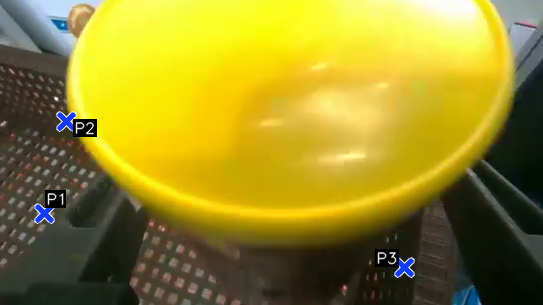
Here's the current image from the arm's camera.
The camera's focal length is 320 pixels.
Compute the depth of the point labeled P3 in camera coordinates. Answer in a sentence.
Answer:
Its depth is about 16.9 centimeters.
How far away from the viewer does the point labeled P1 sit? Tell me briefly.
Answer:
Close to 27.5 centimeters.
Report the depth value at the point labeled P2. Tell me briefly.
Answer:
Maybe 29.7 centimeters.
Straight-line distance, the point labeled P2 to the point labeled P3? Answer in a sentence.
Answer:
My estimate is 30.5 centimeters.
